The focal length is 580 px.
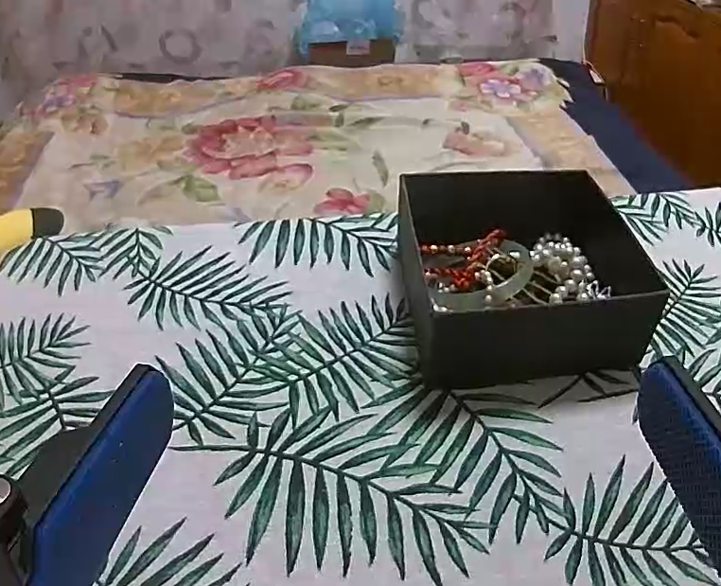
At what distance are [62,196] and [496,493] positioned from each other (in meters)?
0.940

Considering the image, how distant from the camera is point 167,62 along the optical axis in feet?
6.465

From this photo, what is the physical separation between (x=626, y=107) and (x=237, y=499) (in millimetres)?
2124

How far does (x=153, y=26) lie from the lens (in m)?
1.874

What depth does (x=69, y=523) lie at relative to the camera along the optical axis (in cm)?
7.4

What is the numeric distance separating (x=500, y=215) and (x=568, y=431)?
0.516 ft

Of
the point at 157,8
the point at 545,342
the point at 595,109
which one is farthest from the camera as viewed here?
the point at 157,8

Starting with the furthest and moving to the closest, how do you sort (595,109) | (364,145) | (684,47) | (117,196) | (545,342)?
(684,47) > (595,109) > (364,145) > (117,196) > (545,342)

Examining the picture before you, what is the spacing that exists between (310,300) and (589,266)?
180 millimetres

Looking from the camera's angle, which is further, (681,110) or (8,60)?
(8,60)

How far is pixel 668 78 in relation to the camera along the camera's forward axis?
1639 mm

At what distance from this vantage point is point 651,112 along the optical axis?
1.776 m

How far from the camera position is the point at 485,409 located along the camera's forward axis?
0.962 feet

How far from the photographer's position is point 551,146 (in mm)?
1134

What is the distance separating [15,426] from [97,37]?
203.8 centimetres

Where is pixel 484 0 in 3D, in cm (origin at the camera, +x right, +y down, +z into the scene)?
(45.9, -108.5, 194.4)

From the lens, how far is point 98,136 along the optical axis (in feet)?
3.751

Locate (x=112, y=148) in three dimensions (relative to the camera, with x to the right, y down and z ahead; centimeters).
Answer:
(-52.9, -28.7, 112.3)

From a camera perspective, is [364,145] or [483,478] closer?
[483,478]

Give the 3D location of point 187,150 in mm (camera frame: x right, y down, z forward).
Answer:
(-355, -279, 1126)

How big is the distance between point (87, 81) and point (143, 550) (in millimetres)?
1388

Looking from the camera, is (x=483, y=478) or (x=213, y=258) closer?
(x=483, y=478)

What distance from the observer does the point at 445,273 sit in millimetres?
331
